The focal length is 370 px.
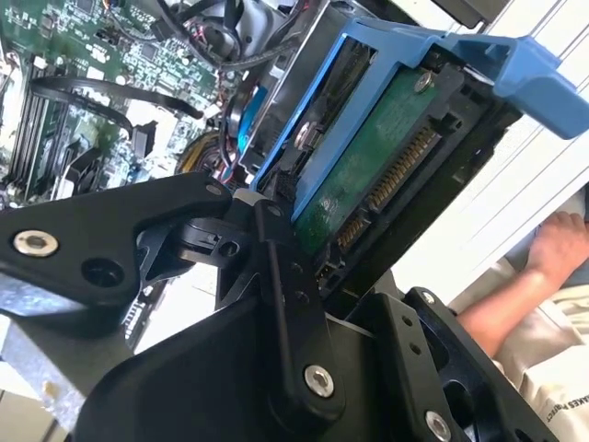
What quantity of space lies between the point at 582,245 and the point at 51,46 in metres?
0.735

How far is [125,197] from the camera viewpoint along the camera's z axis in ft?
0.278

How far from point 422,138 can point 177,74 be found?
30.4 centimetres

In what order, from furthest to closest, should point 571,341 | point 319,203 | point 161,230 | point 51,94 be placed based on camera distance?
point 571,341 > point 51,94 > point 319,203 > point 161,230

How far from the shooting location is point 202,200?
0.324ft

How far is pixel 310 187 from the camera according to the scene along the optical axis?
5.05 inches

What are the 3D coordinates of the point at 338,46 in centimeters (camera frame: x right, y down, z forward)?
(2.1, -8.1, 16.9)

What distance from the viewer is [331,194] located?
0.384ft

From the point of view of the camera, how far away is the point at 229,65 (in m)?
0.221

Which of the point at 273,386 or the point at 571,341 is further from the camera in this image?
the point at 571,341

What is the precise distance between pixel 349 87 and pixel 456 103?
2.67 inches

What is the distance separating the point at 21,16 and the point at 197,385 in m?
0.388

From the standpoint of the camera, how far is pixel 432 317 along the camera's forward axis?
0.110 metres

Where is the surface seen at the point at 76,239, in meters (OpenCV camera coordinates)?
(-0.041, 0.004, 0.068)

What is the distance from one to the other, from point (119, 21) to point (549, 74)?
345 millimetres

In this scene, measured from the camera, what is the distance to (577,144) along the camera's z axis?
0.388 m

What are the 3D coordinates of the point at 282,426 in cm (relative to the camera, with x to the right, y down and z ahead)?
(-0.2, 3.4, 6.0)

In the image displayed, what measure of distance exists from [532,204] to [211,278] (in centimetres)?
38.5

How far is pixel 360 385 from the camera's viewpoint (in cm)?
7.8

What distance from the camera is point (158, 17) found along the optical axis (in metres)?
0.314

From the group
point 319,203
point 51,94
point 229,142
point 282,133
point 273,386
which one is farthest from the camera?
point 229,142

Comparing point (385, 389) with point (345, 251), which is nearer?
point (385, 389)

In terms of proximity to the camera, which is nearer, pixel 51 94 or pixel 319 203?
pixel 319 203
